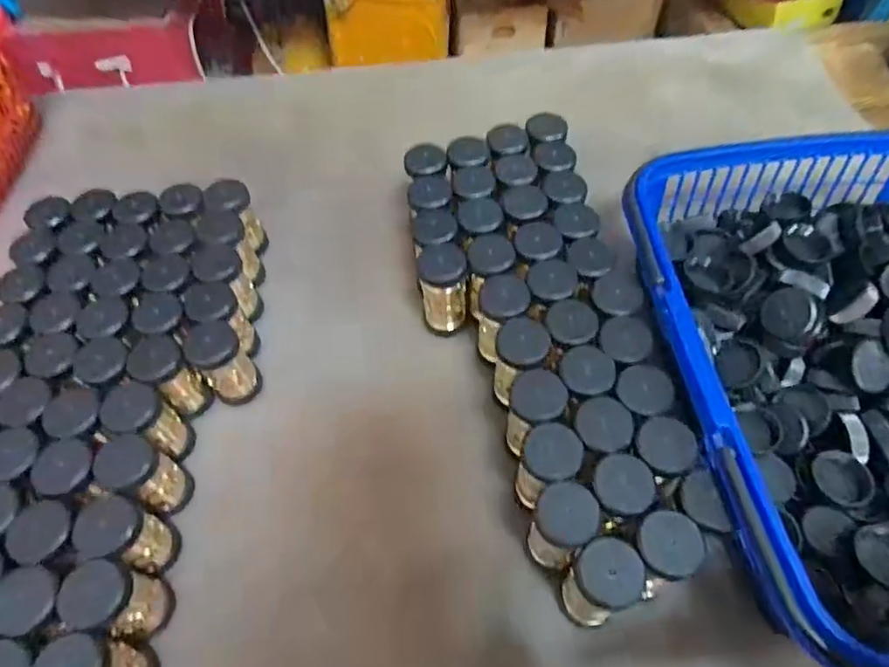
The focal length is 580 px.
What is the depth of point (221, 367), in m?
0.396
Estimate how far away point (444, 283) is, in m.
0.414
